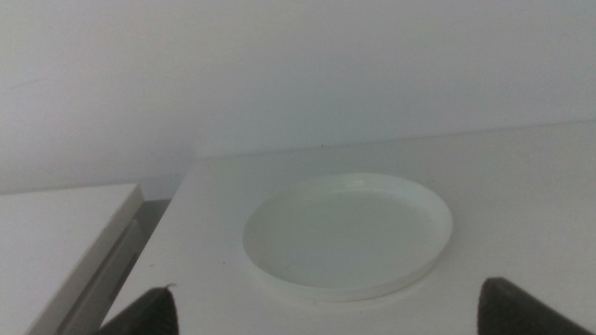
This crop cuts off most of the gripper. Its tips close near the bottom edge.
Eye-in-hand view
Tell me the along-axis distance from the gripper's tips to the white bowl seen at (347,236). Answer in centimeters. 30.3 cm
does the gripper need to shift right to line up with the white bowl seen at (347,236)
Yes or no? Yes
